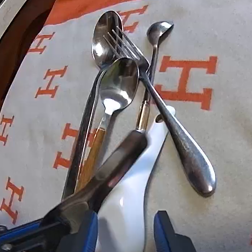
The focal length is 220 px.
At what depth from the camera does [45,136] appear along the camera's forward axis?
0.733 feet

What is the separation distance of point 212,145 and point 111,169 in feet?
0.209

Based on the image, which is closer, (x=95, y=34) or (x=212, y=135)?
(x=212, y=135)

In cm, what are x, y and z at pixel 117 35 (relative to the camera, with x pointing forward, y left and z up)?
(20.0, 0.7, 8.8)

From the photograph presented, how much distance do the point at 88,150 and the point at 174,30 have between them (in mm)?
128

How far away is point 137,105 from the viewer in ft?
0.557

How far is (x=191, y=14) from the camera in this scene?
177 millimetres

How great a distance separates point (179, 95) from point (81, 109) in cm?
9.6

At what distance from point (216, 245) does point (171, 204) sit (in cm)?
3.8

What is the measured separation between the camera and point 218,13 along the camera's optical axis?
0.530ft

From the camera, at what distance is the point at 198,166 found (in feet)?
0.407

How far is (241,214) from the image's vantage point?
0.100m

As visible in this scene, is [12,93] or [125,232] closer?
[125,232]

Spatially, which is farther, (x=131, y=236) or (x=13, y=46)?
(x=13, y=46)

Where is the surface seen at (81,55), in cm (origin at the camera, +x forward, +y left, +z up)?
(24.7, 5.2, 8.4)

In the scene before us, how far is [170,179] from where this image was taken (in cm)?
13.2

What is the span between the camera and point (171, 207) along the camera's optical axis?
0.406 ft
